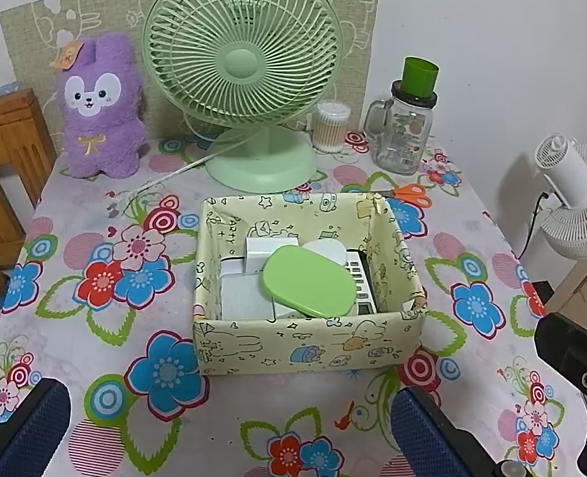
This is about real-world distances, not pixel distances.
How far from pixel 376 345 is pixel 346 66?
48.3 centimetres

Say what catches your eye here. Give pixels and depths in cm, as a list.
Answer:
- floral-cloth tabletop (162, 462): 28.5 cm

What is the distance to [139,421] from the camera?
309 millimetres

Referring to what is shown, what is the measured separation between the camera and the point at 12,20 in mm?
406

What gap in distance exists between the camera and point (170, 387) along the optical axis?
1.103 ft

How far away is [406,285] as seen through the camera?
34.3 centimetres

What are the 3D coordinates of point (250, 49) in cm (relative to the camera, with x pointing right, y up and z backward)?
(-3.7, 19.1, -35.6)

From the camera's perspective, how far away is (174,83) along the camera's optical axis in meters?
0.399

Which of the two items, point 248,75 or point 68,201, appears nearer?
point 248,75

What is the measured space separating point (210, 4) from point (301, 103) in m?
0.162

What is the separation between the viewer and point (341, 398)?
1.148ft

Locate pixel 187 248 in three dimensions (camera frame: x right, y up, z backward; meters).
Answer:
(-0.130, -0.012, -0.461)

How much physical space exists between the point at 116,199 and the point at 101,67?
0.200 m

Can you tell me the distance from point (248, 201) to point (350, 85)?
375mm

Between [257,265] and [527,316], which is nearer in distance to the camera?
[257,265]

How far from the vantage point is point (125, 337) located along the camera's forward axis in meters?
0.365

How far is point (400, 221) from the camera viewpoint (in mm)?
536

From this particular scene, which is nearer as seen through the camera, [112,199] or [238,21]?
[238,21]
